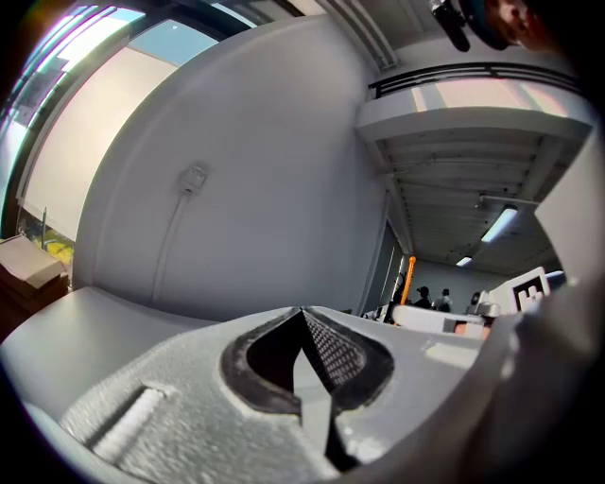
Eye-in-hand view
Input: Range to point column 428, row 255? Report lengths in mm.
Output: 4079 mm
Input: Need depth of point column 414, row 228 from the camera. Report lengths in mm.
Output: 2936 mm
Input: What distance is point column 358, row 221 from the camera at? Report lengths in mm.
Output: 1314 mm
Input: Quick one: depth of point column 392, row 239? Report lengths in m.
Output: 3.018 m
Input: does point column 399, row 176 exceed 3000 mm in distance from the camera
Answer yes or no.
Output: no
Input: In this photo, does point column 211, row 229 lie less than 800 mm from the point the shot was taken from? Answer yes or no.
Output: yes
